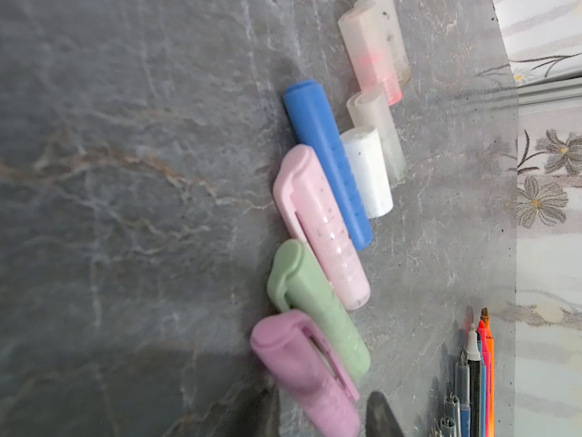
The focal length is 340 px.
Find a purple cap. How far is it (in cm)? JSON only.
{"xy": [303, 377], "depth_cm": 9.3}
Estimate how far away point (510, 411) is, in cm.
56.0
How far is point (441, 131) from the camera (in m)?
0.239
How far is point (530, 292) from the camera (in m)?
0.693
